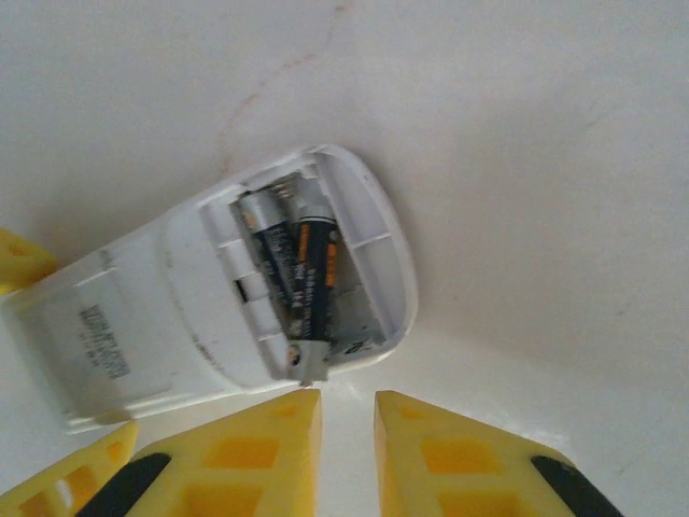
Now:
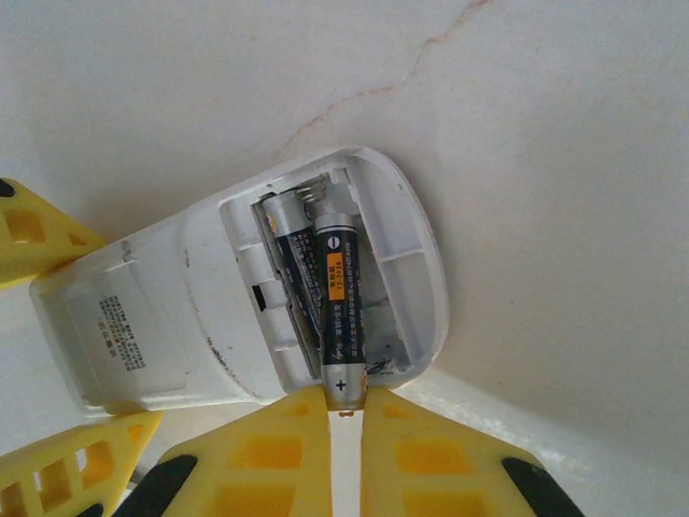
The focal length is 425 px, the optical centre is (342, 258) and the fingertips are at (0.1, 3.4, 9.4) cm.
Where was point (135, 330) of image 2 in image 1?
[117, 337]
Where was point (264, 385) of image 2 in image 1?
[251, 375]
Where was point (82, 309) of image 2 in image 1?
[61, 322]
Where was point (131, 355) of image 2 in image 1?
[115, 363]
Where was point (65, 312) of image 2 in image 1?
[43, 328]
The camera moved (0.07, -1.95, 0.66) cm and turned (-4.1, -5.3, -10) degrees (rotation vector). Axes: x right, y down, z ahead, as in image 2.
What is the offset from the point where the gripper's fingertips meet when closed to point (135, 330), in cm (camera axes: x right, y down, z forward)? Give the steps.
Same point in image 1: (117, 337)
Lens distortion: small
Corrected for the turn = (117, 337) rotated by (4.1, 5.3, 10) degrees = (159, 269)
Shift in y = 269 - 330 = -61 px
Pixels from centre = 269 - 258 = 11 px
Depth = (focal length * move down - pixels from centre * move ahead) / shift = (425 * (-1.95) - 11 * 0.66) / (-61) = (-828.75 - 7.26) / (-61) = -836.01 / (-61) = 13.7 cm
Right of the camera = (x - centre x) * depth / focal length = (135 - 342) * 13.7 / 425 = -6.7 cm
Down from the camera = (y - centre y) * depth / focal length = (330 - 258) * 13.7 / 425 = 2.3 cm
Offset = (right, down, depth) - fingertips = (-6.7, 2.3, 13.7) - (0.1, 3.4, 9.4) = (-6.8, -1.1, 4.3) cm
Is that point where the fingertips would close? no
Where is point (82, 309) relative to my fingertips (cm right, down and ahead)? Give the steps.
Same point in image 1: (61, 322)
Lens distortion: small
Corrected for the turn = (61, 322) rotated by (4.1, 5.3, 10) degrees = (111, 245)
Shift in y = 245 - 309 = -64 px
Pixels from centre = 245 - 258 = -13 px
Depth = (focal length * move down - pixels from centre * move ahead) / shift = (425 * (-1.95) - (-13) * 0.66) / (-64) = (-828.75 - (-8.58)) / (-64) = -820.17 / (-64) = 12.8 cm
Right of the camera = (x - centre x) * depth / focal length = (82 - 342) * 12.8 / 425 = -7.8 cm
Down from the camera = (y - centre y) * depth / focal length = (309 - 258) * 12.8 / 425 = 1.5 cm
Offset = (right, down, depth) - fingertips = (-7.8, 1.5, 12.8) - (0.1, 3.4, 9.4) = (-7.9, -1.9, 3.4) cm
Is that point where the fingertips would close? no
